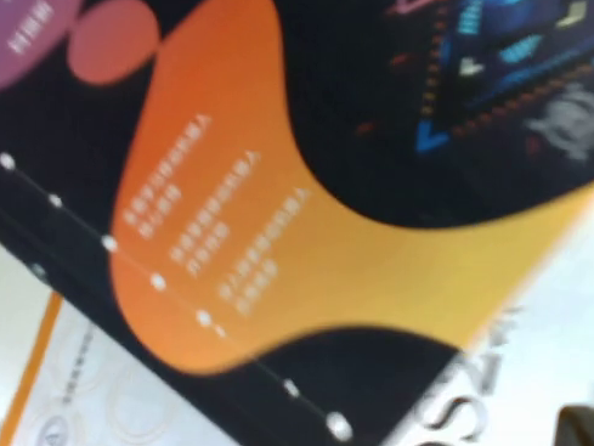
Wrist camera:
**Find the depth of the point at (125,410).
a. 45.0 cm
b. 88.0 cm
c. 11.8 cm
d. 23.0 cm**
d. 23.0 cm

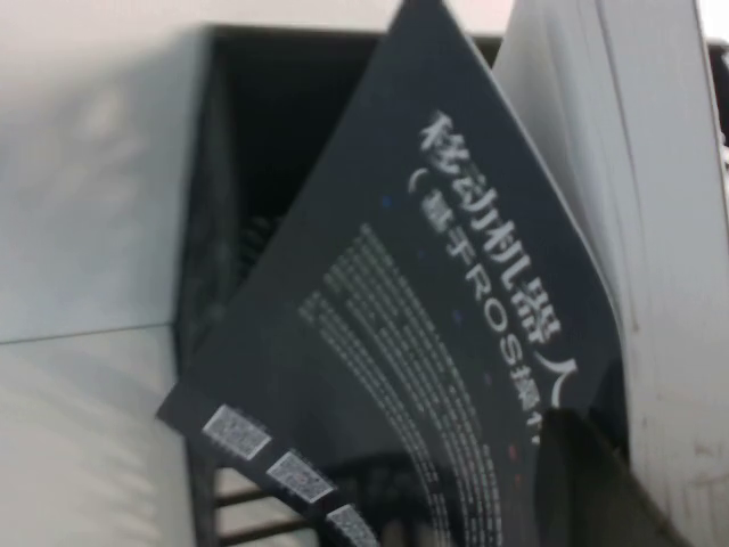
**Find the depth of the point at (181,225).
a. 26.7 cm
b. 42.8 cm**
b. 42.8 cm

